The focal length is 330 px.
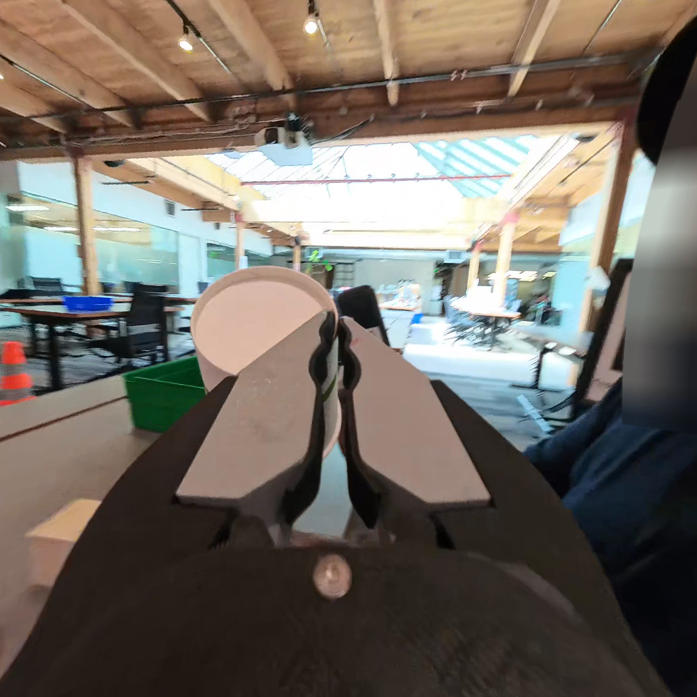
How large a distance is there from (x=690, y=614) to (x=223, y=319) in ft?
1.06

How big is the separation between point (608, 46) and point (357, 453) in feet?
15.81

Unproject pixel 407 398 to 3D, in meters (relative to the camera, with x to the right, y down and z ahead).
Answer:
(0.016, 0.014, 0.090)

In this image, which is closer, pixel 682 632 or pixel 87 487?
pixel 682 632

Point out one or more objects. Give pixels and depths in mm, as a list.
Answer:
- white paper cup (258, 324): 139 mm
- green bin (165, 392): 552 mm
- counter (30, 455): 482 mm

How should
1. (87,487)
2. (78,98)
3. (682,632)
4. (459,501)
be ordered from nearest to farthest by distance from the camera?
(459,501), (682,632), (87,487), (78,98)

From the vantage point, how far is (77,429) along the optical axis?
57.7cm

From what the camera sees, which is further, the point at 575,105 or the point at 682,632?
the point at 575,105

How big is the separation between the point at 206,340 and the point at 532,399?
12.871 ft

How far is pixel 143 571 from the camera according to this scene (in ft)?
0.17

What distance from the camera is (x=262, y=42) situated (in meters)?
3.15

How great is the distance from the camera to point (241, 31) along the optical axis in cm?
282.4

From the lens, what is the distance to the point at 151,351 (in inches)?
125.54

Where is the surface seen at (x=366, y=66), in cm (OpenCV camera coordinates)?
(19.5, -305.7, 356.9)

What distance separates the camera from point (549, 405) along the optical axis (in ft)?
10.95

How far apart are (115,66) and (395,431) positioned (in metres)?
5.54

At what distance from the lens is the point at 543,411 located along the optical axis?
9.354ft

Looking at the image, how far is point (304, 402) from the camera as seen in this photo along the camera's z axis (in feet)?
0.28
